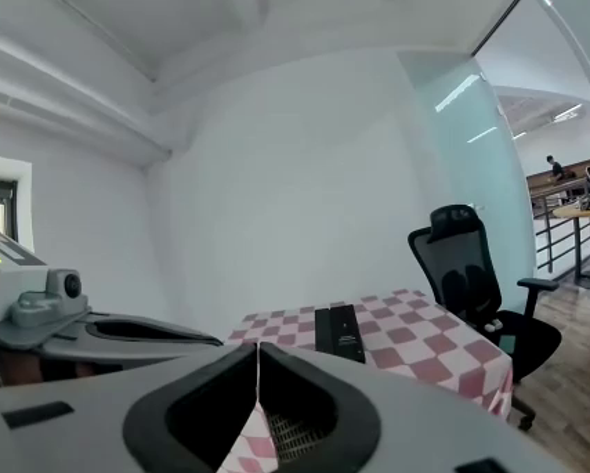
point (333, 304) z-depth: 0.92 m
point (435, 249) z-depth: 1.12 m
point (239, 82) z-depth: 1.49 m
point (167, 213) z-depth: 1.54 m
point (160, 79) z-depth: 1.60 m
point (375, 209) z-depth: 1.47 m
